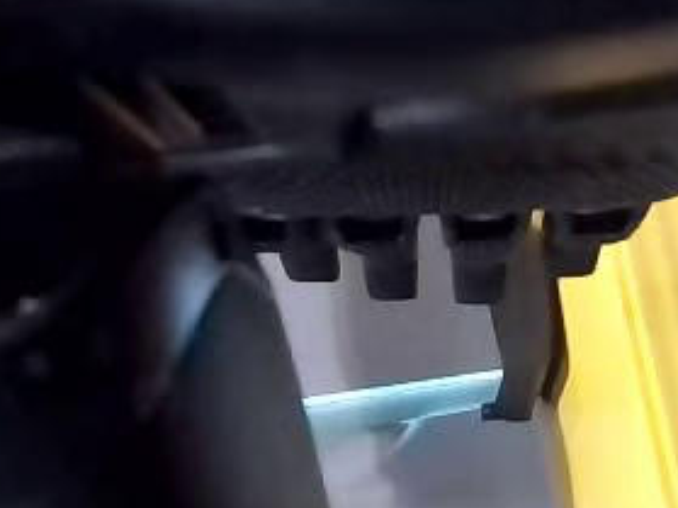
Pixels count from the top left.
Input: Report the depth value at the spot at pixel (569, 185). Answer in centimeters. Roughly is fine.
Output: 8 centimeters
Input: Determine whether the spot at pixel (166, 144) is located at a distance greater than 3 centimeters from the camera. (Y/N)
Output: Y
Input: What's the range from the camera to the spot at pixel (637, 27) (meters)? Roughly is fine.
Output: 0.06 meters
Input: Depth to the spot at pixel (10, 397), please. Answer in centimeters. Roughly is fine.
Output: 5 centimeters
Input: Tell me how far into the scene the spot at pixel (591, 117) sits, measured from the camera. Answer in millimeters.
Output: 65 millimeters
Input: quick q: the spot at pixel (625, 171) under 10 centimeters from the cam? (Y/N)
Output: Y
